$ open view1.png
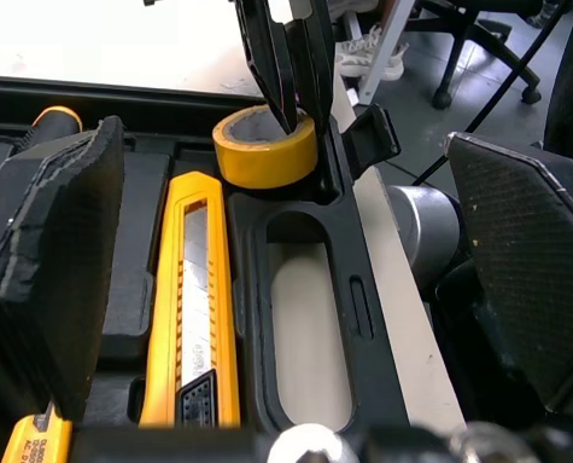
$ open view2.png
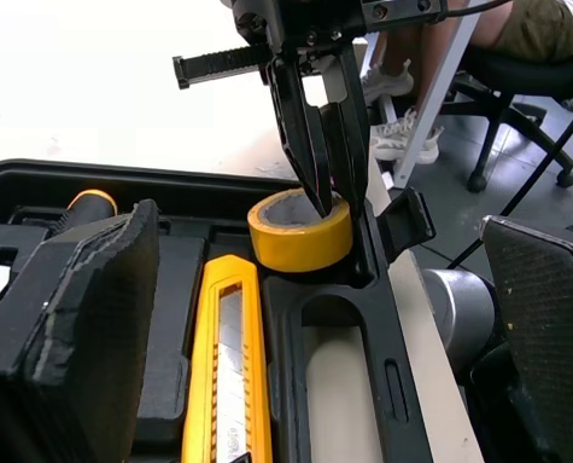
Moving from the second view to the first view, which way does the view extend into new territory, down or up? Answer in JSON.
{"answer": "down"}
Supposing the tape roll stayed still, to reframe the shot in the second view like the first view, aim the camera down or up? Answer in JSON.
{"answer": "down"}
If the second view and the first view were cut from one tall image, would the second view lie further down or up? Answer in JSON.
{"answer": "up"}
